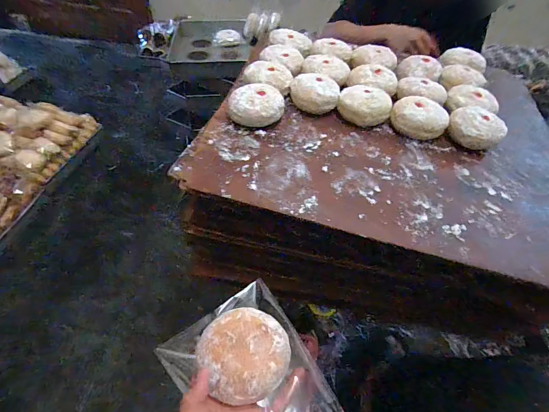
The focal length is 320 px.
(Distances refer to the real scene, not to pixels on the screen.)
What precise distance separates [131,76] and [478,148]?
187.6 centimetres

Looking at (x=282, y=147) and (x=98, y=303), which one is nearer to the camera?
(x=282, y=147)

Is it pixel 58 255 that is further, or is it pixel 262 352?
pixel 58 255

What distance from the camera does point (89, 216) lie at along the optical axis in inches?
51.67

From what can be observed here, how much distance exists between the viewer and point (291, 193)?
43.6 centimetres

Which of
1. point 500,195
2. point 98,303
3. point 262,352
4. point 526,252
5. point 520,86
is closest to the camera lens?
point 262,352

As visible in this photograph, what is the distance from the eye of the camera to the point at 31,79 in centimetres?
173.4

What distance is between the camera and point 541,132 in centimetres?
57.5

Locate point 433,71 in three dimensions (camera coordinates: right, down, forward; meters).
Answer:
(0.313, -0.265, 0.642)

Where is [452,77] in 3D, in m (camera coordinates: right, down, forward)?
(0.347, -0.250, 0.633)

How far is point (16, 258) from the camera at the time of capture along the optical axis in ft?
3.473

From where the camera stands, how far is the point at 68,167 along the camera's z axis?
1.271 m

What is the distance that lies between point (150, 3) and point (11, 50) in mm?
840

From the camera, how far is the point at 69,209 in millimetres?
1259

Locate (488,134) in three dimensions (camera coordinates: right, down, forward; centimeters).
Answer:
(33.2, -11.2, 50.6)

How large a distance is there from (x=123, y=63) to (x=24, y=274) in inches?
54.36

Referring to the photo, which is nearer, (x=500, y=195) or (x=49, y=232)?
(x=500, y=195)

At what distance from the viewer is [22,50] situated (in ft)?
6.220

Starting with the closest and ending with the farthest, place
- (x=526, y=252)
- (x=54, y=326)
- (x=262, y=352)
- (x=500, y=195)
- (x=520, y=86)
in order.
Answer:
(x=262, y=352) → (x=526, y=252) → (x=500, y=195) → (x=54, y=326) → (x=520, y=86)

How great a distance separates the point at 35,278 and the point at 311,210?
3.515 feet

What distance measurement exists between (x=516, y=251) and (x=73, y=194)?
1403 millimetres

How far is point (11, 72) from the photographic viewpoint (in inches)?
73.29

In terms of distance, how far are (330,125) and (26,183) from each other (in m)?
1.100
